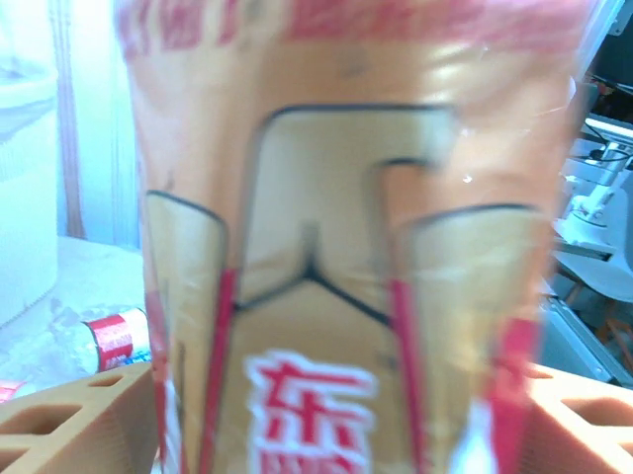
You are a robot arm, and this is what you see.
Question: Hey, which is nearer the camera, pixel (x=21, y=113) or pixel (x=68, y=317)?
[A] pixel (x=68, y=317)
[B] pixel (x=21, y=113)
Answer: [B] pixel (x=21, y=113)

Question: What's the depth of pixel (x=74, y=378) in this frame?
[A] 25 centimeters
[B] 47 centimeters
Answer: [B] 47 centimeters

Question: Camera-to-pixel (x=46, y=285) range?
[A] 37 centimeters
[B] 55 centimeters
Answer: [B] 55 centimeters

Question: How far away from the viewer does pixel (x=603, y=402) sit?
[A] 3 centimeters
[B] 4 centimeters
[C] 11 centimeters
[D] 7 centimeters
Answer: [D] 7 centimeters

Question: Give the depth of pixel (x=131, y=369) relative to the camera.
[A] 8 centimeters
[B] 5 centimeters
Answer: [A] 8 centimeters

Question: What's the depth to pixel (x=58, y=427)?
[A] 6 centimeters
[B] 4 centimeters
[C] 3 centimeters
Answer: [A] 6 centimeters

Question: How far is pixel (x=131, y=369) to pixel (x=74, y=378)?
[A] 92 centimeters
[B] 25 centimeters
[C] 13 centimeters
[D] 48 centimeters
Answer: [D] 48 centimeters

